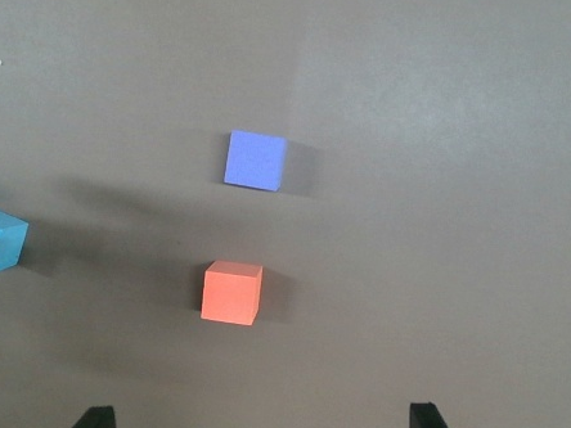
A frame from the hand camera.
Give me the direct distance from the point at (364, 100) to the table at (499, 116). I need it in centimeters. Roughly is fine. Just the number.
16
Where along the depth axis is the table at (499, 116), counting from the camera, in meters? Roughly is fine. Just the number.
0.60
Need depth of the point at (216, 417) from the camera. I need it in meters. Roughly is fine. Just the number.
0.68
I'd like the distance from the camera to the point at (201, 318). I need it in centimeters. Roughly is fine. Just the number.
66
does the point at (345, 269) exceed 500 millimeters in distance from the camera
yes
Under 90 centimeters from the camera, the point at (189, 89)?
yes
